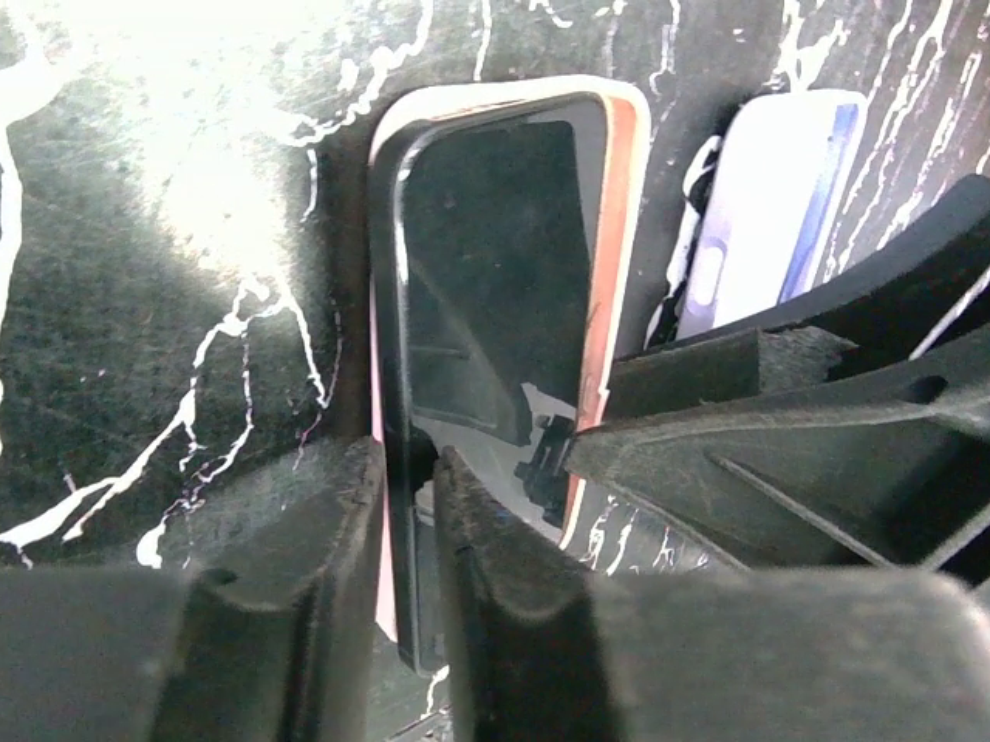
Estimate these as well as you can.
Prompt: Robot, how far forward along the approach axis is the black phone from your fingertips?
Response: 0.028 m

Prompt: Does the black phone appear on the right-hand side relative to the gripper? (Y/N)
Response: Y

